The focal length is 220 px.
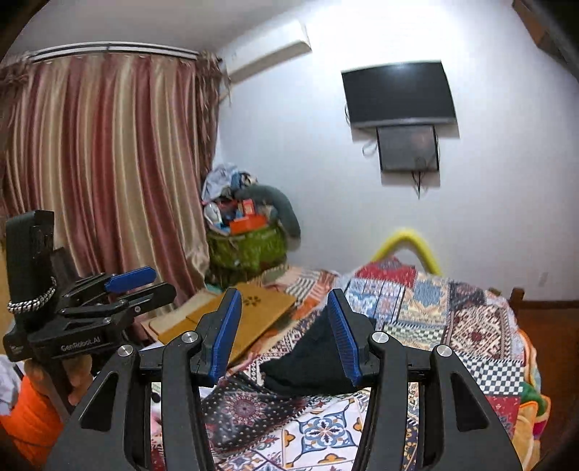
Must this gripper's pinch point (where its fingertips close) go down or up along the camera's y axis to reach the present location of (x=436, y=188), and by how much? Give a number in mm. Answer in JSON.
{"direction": "up", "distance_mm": 375}

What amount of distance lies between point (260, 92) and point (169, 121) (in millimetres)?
830

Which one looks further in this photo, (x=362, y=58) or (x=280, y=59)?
(x=280, y=59)

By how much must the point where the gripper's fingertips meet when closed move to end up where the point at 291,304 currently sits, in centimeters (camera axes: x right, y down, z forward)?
(3.2, 22.3, 75.7)

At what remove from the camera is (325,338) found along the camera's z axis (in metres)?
0.600

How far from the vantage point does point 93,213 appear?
3.726 ft

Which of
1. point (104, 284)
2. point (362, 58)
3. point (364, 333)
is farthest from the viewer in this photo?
point (362, 58)

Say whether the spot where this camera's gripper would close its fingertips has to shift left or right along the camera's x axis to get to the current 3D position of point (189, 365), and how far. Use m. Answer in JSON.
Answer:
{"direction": "left", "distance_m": 0.034}

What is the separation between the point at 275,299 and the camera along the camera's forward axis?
3.052ft

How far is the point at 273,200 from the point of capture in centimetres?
170.3

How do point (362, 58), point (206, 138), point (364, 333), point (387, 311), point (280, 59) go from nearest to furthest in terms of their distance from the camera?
point (364, 333) < point (387, 311) < point (362, 58) < point (280, 59) < point (206, 138)

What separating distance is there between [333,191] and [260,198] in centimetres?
56.2

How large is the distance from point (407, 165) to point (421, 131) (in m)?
0.243

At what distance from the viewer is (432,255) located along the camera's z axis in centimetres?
130.0

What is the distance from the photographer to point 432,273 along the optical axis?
1.296 m

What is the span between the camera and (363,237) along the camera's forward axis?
5.150 ft

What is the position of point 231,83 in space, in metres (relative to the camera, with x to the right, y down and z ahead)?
(-0.514, -1.571, 1.797)

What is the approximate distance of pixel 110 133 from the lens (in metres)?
1.108

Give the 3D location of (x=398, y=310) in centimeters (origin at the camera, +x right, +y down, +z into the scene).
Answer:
(37.9, 22.7, 63.7)

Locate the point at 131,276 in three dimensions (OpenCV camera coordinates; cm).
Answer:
(-15.6, 3.6, 19.1)

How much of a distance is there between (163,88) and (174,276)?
63.94 inches

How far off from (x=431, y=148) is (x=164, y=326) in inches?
72.34

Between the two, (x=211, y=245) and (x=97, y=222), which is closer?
(x=97, y=222)

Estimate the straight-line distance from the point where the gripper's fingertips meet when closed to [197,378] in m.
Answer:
0.074

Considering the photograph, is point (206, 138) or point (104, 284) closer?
point (104, 284)

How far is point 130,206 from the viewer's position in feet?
4.357

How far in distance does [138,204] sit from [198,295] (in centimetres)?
79.8
